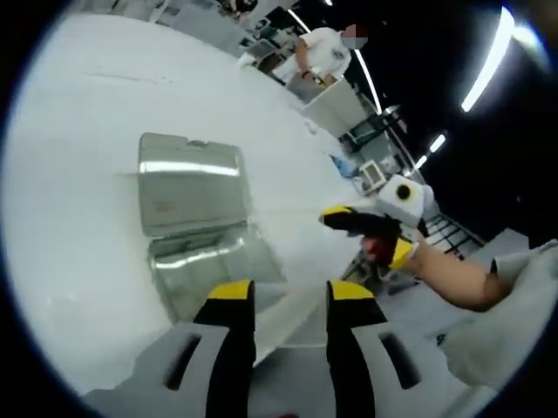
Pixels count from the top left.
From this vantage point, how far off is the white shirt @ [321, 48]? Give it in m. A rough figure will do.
Around 1.08 meters.

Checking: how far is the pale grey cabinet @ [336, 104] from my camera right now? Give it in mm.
Looks like 1143 millimeters.

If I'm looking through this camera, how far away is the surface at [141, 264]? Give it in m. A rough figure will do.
That's 0.16 meters.

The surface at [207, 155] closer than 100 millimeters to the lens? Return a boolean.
false

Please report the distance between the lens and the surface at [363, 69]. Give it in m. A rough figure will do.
About 3.48 meters.

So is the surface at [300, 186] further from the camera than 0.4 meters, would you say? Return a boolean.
true

